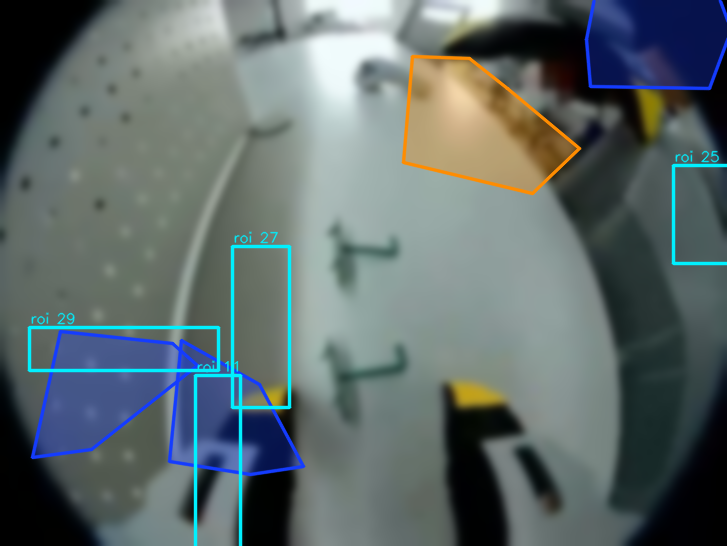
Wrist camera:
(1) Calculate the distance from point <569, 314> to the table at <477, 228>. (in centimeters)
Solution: Approximately 10.5 centimetres
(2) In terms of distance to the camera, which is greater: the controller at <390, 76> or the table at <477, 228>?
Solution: The controller
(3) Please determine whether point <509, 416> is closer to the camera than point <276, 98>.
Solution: Yes
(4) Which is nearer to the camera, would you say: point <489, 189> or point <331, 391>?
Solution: Point <331, 391>
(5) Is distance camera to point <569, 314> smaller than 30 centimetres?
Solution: Yes
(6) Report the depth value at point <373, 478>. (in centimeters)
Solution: Approximately 9.9 centimetres
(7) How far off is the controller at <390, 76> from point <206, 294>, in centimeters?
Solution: Approximately 38.1 centimetres
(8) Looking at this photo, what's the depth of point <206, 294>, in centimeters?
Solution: Approximately 14.8 centimetres
